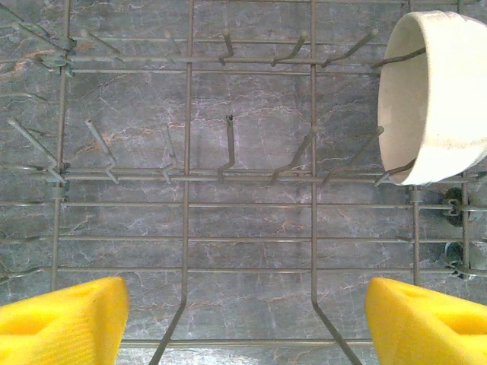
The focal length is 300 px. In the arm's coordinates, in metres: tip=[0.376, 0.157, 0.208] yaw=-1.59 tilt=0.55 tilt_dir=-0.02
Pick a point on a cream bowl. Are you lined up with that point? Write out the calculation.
Cream bowl: at (441, 91)
Spot straight below the gripper: (248, 239)
Error right in the image ≈ 0.101 m
Error up in the image ≈ 0.087 m
Image right, in the arm's axes = (cos(yaw), sin(yaw)) = (cos(-1.59), sin(-1.59)) = (-0.019, -1.000)
Image up, in the arm's axes = (-sin(yaw), cos(yaw)) = (1.000, -0.019)
Move = error right × image right + error up × image up = 0.101 × (-0.019, -1.000) + 0.087 × (1.000, -0.019) = (0.085, -0.103) m
New position = tip + move = (0.376, 0.157) + (0.085, -0.103) = (0.461, 0.054) m
Length of the move = √(0.085² + (-0.103)²) = 0.134 m
Lined up (within 0.02 m)? 0.134 ≥ 0.02, so no
